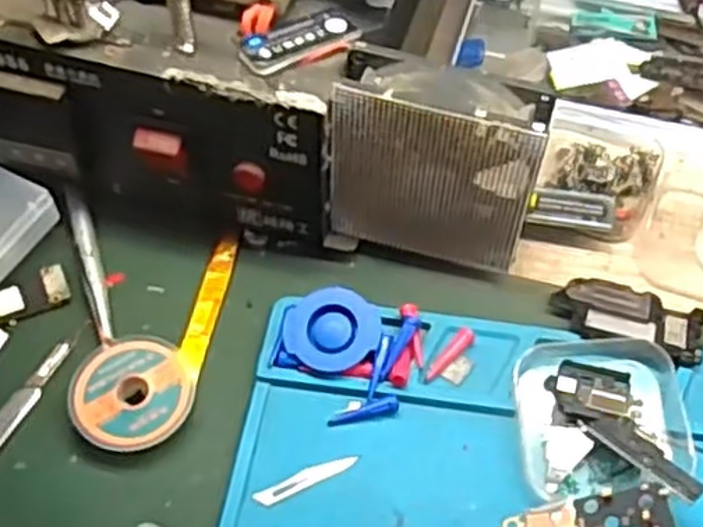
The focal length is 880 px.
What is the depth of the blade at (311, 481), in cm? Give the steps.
Opposite edges: (255, 504), (354, 456)
True span parallel to the image plane ≈ 4.1 cm
Span in the image = √((354 - 255)² + (504 - 456)²) = 110 px
Depth = focal length · true span / span in the image = 880 · 4.1 / 110 = 32.8 cm
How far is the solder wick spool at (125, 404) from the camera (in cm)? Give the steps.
Opposite edges: (68, 396), (194, 396)
True span parallel to the image plane ≈ 4.8 cm
Span in the image = 194 - 68 = 126 px
Depth = focal length · true span / span in the image = 880 · 4.8 / 126 = 33.5 cm
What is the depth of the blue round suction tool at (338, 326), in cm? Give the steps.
Opposite edges: (279, 331), (383, 331)
True span parallel to the image plane ≈ 4.2 cm
Span in the image = 383 - 279 = 104 px
Depth = focal length · true span / span in the image = 880 · 4.2 / 104 = 35.5 cm
